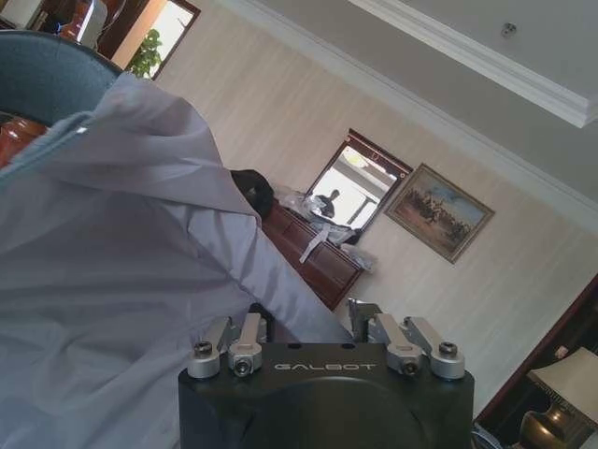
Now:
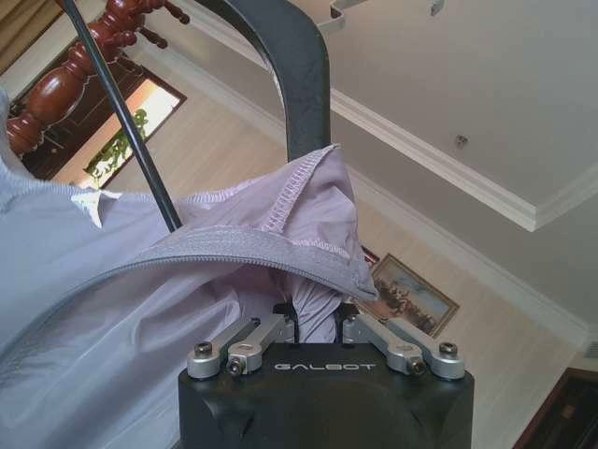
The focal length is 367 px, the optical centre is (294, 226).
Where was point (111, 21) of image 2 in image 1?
out of view
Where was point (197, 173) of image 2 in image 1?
[220, 94]
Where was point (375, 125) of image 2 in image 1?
[409, 22]
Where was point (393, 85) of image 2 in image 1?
out of view
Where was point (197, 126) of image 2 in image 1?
[215, 43]
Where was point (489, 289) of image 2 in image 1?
[526, 194]
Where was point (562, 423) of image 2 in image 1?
[593, 316]
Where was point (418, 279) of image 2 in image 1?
[452, 187]
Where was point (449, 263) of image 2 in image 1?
[486, 169]
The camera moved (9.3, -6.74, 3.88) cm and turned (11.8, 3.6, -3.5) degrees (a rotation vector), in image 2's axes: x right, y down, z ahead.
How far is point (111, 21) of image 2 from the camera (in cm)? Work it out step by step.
Same point in image 1: out of view, so can't triangulate
Depth by eye: about 83.8 cm
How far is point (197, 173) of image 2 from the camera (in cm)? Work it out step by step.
Same point in image 1: (220, 94)
Lens distortion: small
With the camera's turn undone = (220, 94) rotated by (-11.8, -3.6, 3.5) degrees = (206, 169)
Shift in x = 206 - 197 = 9 px, too small to triangulate
Depth by eye: about 432.7 cm
